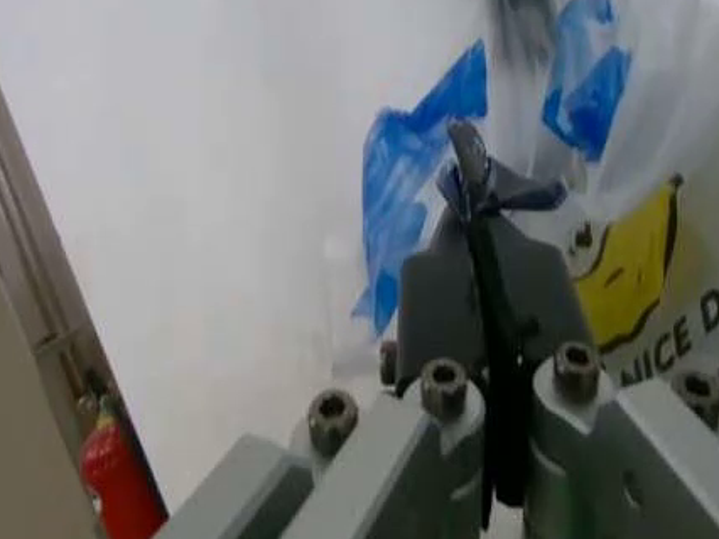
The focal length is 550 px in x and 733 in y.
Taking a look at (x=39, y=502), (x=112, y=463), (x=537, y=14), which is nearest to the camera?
(x=537, y=14)

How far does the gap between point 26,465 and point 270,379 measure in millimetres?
1628

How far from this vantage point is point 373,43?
1.734 ft

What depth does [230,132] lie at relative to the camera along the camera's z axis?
65.6cm

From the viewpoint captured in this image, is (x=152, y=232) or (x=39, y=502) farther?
(x=39, y=502)

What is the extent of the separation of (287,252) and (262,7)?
0.208 m

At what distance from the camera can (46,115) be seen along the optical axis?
0.832 metres

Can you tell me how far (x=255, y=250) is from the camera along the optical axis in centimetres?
68.5

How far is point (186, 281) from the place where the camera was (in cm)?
76.7

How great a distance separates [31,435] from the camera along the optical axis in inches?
77.88

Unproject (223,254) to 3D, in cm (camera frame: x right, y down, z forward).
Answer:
(-17.1, -1.6, 71.6)

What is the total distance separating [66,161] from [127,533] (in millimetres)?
461

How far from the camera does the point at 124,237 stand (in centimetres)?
81.5

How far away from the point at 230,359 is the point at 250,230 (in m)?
0.153

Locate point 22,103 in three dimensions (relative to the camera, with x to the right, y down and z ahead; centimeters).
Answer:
(-50.1, -18.7, 85.4)

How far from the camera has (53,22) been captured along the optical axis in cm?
77.0

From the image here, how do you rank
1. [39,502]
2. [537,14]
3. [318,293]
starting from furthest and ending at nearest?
[39,502] → [318,293] → [537,14]

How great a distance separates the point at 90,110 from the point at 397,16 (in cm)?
48.5

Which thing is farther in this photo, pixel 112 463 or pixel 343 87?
pixel 112 463

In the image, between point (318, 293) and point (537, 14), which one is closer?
point (537, 14)

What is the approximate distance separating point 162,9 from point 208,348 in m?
0.335

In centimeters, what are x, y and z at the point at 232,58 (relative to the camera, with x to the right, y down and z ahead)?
(-14.4, -18.0, 62.8)

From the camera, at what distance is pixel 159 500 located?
37.64 inches
